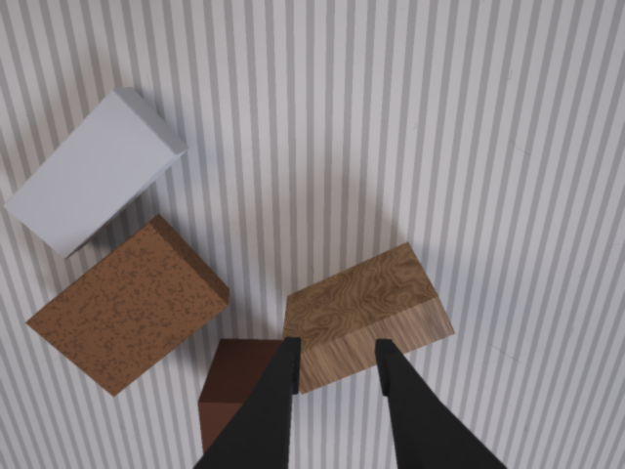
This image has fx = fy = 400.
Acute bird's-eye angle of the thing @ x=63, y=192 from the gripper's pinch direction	41 deg
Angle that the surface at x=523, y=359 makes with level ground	0 deg
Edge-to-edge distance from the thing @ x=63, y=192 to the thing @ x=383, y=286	11 cm
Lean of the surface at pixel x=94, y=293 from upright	77 deg
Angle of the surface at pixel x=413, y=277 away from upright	0 deg
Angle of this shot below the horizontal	68 deg
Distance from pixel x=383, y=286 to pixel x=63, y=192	18 cm
